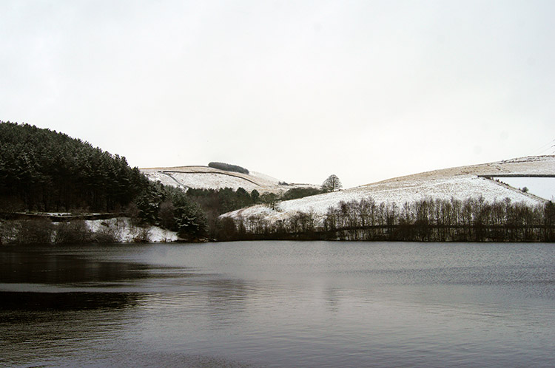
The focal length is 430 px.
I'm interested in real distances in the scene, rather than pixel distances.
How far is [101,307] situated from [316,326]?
12.9 m

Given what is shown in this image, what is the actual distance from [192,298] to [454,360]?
1783 cm

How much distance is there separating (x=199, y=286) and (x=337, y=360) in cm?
2107

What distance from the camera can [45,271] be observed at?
43.8 m

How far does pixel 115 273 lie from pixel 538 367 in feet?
128

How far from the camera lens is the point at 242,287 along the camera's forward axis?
3462 cm

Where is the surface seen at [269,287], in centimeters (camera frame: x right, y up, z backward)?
(-62, -824, -3466)

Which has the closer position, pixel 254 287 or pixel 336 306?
pixel 336 306

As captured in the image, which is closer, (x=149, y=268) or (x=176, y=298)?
(x=176, y=298)

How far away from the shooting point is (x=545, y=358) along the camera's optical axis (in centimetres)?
1620

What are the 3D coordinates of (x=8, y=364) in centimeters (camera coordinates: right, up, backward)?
(-915, -616, -1477)

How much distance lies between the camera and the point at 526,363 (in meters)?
15.7

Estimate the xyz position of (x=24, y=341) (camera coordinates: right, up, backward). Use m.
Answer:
(-10.31, -6.42, -17.72)

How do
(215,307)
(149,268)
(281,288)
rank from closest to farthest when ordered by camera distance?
(215,307) → (281,288) → (149,268)

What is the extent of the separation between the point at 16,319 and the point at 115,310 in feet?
15.6

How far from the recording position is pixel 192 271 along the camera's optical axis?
47.2m

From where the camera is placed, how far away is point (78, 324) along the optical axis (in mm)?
20953

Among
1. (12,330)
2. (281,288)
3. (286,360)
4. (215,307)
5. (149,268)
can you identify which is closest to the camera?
(286,360)

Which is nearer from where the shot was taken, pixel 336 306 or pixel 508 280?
pixel 336 306

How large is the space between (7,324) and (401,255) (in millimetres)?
57834

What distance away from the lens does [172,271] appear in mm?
47000

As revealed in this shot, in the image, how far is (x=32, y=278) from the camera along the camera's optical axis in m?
37.8

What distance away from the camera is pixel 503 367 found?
1521 centimetres
